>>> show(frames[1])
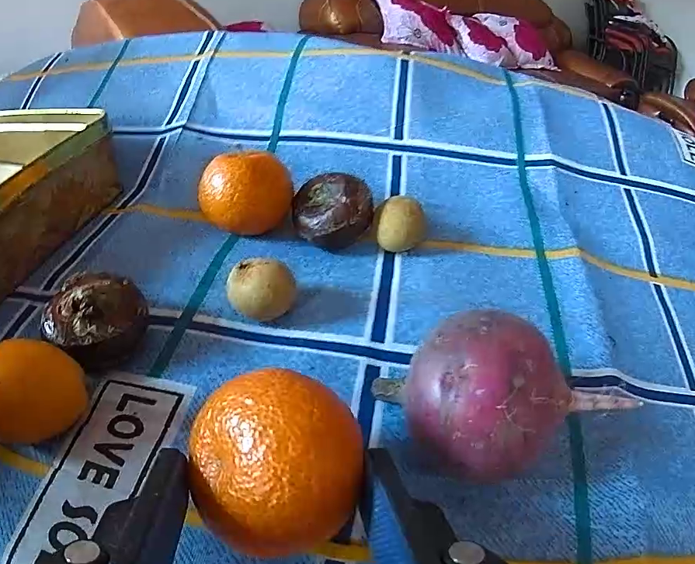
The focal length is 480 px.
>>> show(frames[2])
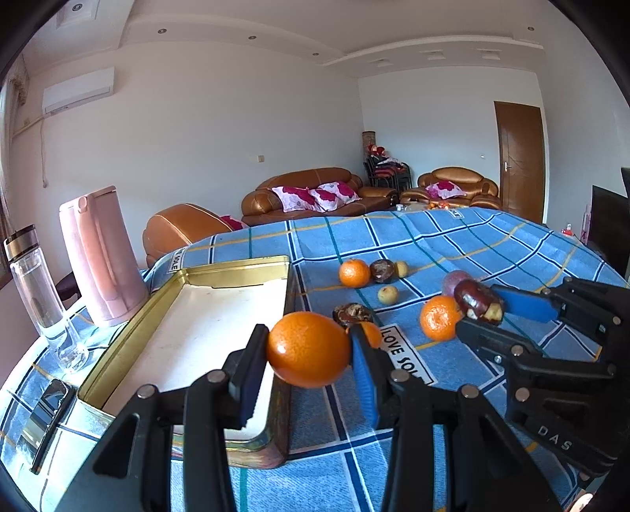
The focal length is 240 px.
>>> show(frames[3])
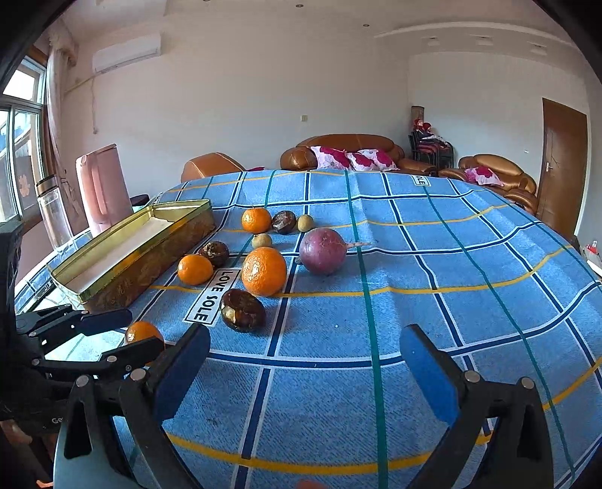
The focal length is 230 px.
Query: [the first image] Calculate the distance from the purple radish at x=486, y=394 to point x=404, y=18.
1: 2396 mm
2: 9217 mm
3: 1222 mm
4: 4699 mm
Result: 1
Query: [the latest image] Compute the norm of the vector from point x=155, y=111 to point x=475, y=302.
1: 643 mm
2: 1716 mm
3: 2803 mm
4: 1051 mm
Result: 3
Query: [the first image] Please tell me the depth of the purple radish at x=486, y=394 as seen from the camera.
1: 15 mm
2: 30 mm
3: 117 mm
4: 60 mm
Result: 3
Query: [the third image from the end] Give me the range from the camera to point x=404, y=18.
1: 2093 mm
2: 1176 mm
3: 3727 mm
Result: 1
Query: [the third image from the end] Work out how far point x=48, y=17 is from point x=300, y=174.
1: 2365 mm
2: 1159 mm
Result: 1
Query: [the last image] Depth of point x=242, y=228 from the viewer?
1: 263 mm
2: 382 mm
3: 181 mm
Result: 2
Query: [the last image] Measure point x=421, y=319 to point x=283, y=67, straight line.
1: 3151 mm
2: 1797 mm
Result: 1
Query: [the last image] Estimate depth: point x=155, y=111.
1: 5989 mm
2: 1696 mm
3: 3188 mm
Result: 2
